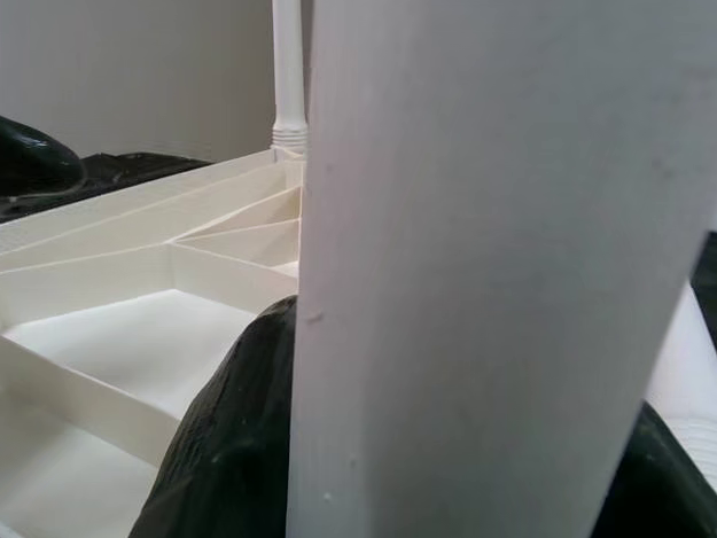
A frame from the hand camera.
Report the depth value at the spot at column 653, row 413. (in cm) Approx. 6.8 centimeters
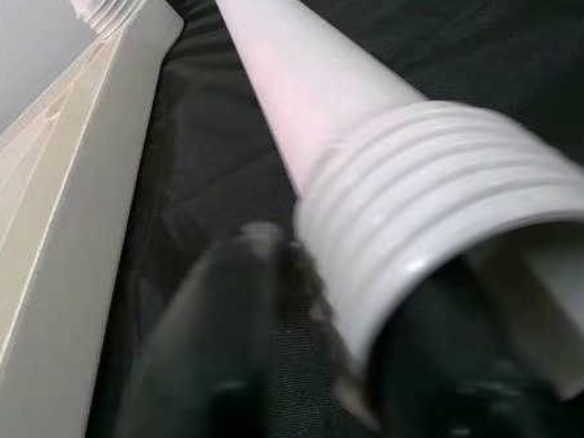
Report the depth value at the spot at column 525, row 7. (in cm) Approx. 16.0 centimeters
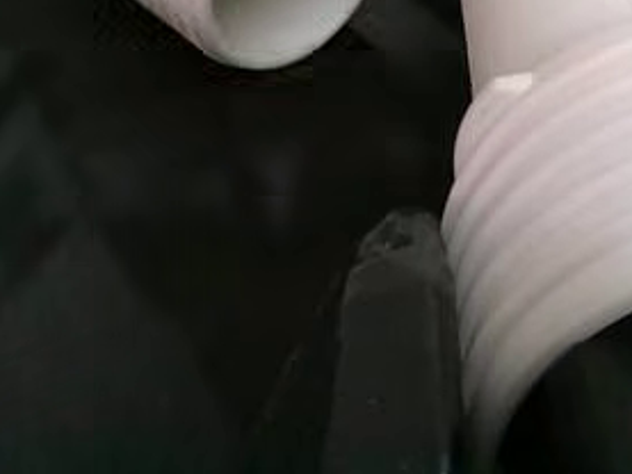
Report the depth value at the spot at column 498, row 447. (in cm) Approx. 6.7 centimeters
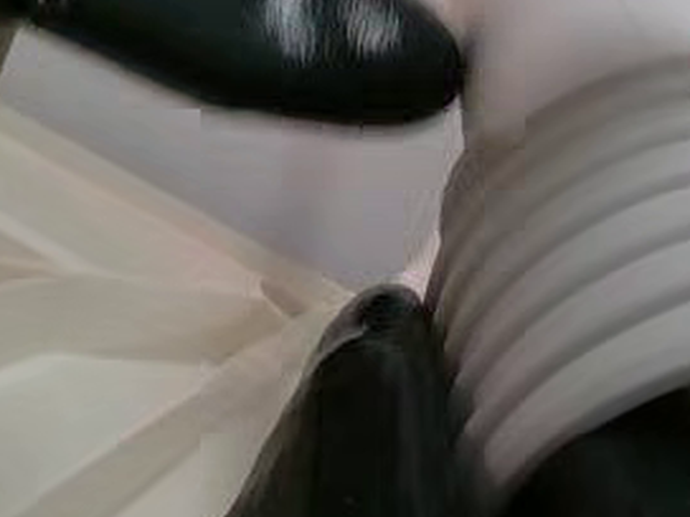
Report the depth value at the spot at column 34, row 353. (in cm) Approx. 35.9 centimeters
